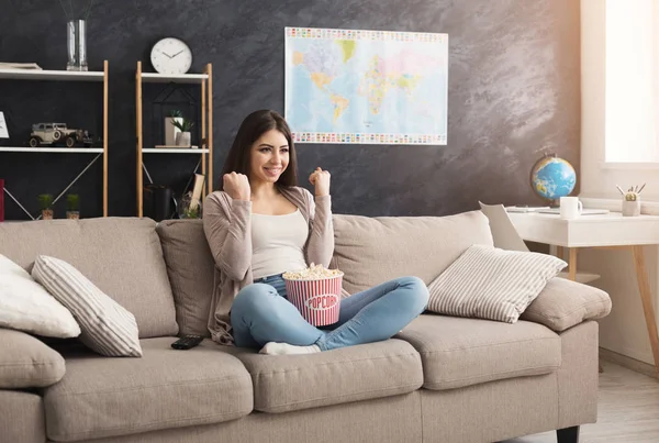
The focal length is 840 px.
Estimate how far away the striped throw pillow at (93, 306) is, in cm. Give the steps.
Endpoints: (32, 266), (142, 355)
True size ~ 41.1 cm
Apparent size = sqrt((142 - 32)**2 + (355 - 266)**2) = 141 px
Depth = focal length * true size / apparent size = 840 * 41.1 / 141 = 244.9 cm
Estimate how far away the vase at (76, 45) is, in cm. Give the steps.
Endpoints: (77, 19), (76, 71)
True size ~ 26.0 cm
Apparent size = sqrt((77 - 76)**2 + (71 - 19)**2) = 52 px
Depth = focal length * true size / apparent size = 840 * 26.0 / 52 = 420.0 cm
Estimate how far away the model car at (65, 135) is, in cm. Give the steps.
Endpoints: (29, 138), (92, 139)
True size ~ 32.0 cm
Apparent size = sqrt((92 - 29)**2 + (139 - 138)**2) = 63 px
Depth = focal length * true size / apparent size = 840 * 32.0 / 63 = 426.7 cm
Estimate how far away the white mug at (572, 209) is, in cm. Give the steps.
Endpoints: (559, 207), (582, 207)
True size ~ 11.2 cm
Apparent size = 582 - 559 = 23 px
Depth = focal length * true size / apparent size = 840 * 11.2 / 23 = 409.0 cm
